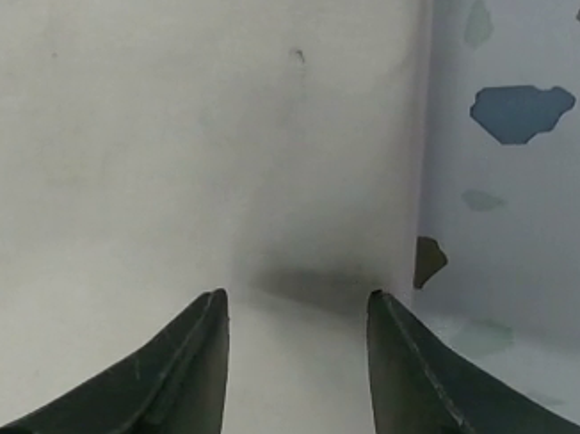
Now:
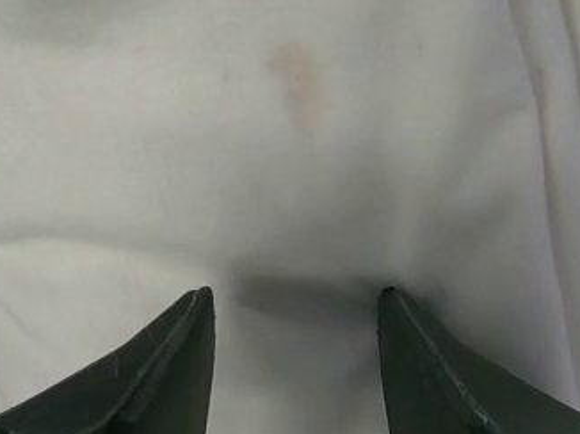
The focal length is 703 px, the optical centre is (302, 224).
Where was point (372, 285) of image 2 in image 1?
moved
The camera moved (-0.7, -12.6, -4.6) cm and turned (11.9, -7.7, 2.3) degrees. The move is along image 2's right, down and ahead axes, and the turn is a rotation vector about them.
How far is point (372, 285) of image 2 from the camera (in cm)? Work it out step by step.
Match in image 1: it moved, so can't triangulate
Estimated depth ≈ 14.5 cm
